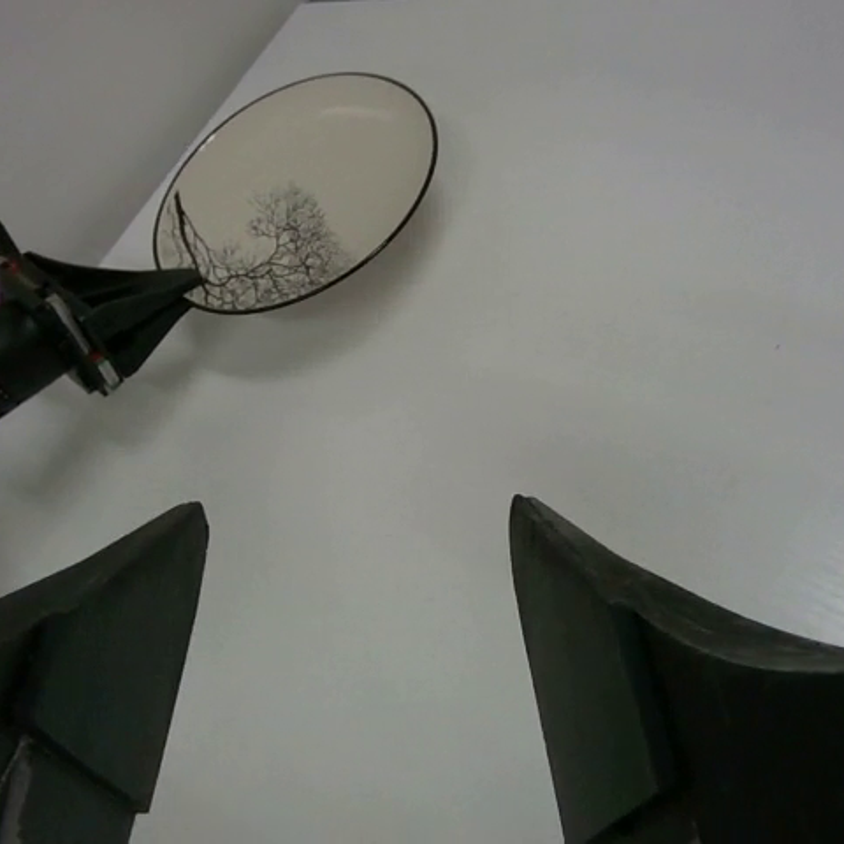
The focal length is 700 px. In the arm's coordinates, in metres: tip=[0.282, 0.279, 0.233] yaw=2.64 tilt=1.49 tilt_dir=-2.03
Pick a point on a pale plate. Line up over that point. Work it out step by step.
Pale plate: pixel (310, 180)
Where the gripper would land: (583, 710)
Offset right in the image ≈ -0.115 m
Offset up in the image ≈ 0.352 m
Image right, in the arm's axes = (cos(yaw), sin(yaw)) = (cos(2.64), sin(2.64)) = (-0.877, 0.481)
Image up, in the arm's axes = (-sin(yaw), cos(yaw)) = (-0.481, -0.877)
Move = offset right × image right + offset up × image up = -0.115 × (-0.877, 0.481) + 0.352 × (-0.481, -0.877) = (-0.068, -0.364) m
New position = tip + move = (0.282, 0.279) + (-0.068, -0.364) = (0.214, -0.085) m
Distance to move = √((-0.068)² + (-0.364)²) = 0.370 m
Lined up to begin with (within 0.02 m)? 0.370 ≥ 0.02, so no
